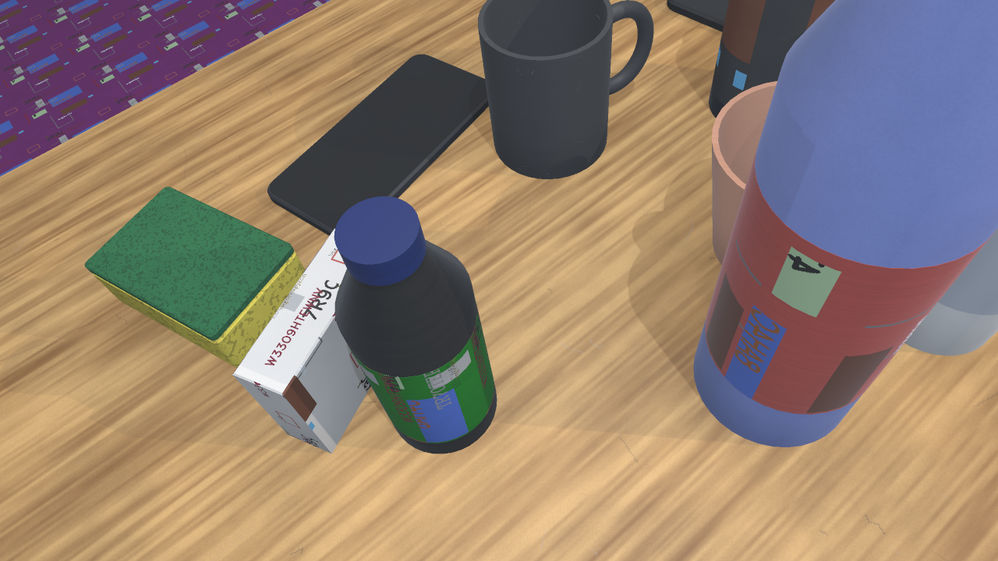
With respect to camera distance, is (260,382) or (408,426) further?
(408,426)

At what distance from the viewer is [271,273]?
0.37 meters

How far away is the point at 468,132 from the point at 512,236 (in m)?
0.10

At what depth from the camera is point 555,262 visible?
40.3 centimetres

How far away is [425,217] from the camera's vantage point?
432mm

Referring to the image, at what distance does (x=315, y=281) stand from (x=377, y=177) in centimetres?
13.8

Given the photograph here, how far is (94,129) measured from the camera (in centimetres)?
50.8

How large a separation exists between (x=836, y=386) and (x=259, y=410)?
0.28m

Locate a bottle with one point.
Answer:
[413,327]

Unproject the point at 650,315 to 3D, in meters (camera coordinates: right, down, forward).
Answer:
(0.083, 0.019, 0.378)

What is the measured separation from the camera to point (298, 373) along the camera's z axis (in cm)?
29.8

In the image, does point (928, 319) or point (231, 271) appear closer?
point (928, 319)

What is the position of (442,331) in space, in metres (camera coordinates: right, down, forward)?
(-0.021, 0.019, 0.261)

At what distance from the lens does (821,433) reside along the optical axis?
1.059 ft

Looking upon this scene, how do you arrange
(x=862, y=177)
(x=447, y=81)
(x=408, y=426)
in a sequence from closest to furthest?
(x=862, y=177), (x=408, y=426), (x=447, y=81)

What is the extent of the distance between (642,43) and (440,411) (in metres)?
0.27

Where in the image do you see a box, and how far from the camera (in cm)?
[307,359], 30.1 cm

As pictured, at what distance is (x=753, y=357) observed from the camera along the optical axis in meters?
0.28

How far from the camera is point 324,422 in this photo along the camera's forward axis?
1.092ft
